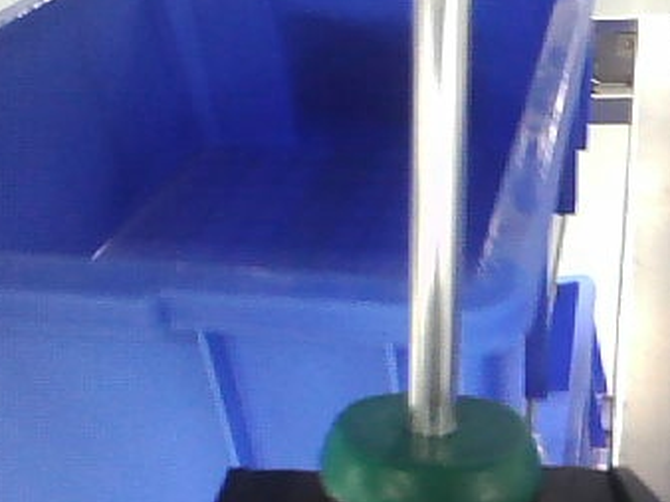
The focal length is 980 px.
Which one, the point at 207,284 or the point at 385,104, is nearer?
the point at 207,284

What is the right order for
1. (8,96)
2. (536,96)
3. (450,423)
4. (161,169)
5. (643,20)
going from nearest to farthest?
(450,423) < (536,96) < (8,96) < (161,169) < (643,20)

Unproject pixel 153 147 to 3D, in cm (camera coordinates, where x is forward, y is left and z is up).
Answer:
(76.4, 13.6, 7.8)

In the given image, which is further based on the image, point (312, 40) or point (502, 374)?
point (312, 40)

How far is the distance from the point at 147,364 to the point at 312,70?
1.520 ft

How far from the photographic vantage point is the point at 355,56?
0.770 metres

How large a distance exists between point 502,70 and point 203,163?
249mm

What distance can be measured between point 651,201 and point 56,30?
15.65 inches

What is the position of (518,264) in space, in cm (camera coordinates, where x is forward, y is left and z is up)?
(31.9, -6.0, -0.4)

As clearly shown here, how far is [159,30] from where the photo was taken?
30.50 inches

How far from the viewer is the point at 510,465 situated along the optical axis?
10.4cm

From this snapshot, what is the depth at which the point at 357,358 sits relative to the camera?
334 mm

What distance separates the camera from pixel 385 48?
760 mm

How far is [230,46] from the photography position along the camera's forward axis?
795mm

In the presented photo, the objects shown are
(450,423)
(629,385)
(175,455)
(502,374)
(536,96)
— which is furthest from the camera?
(629,385)

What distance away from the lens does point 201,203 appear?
750 millimetres

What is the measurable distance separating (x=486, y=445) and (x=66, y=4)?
61.9 centimetres

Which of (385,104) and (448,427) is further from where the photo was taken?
(385,104)

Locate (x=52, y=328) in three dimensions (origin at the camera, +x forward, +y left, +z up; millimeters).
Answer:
(365, 101, -28)

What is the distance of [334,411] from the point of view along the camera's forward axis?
0.352 metres

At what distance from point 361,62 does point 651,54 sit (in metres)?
0.259

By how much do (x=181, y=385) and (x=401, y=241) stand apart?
1.082ft

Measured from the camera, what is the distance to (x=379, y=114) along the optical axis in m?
0.789
